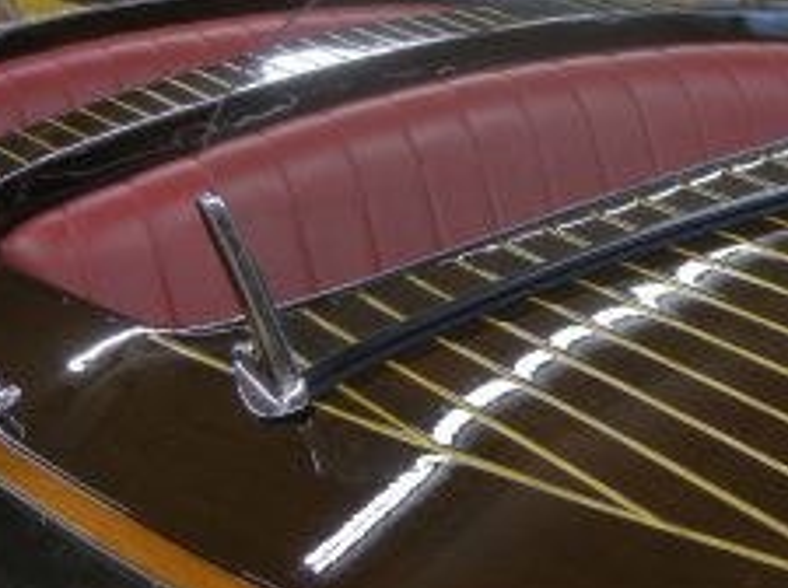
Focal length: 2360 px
**What's the grasp width for the chrome windshield post at (267, 334) (meters)?**
0.05

**Depth reading at the tufted seat cushion at (450, 169) (meters)?**
2.48

